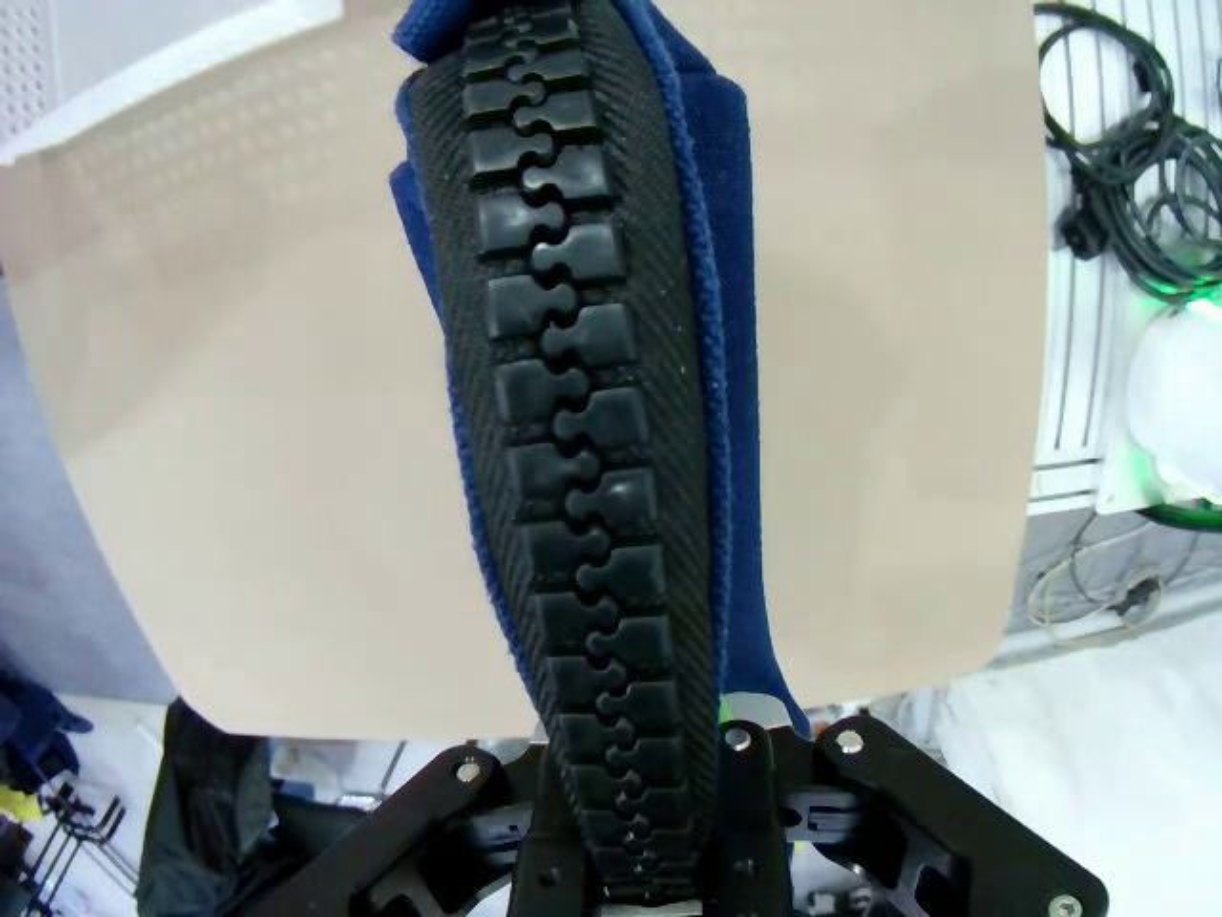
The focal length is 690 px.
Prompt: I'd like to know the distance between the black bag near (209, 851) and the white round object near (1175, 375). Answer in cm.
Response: 170 cm.

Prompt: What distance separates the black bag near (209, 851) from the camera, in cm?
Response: 112 cm.

